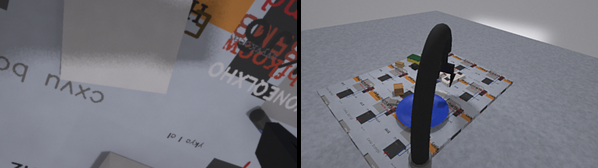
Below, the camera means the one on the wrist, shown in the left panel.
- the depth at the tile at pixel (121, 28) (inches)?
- 5.4 in
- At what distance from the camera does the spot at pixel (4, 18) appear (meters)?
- 0.134 m
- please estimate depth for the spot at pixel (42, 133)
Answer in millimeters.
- 175 mm
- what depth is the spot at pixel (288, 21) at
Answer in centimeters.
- 14.6 cm
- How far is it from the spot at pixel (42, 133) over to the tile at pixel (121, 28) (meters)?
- 0.091 m
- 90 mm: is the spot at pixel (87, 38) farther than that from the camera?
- yes
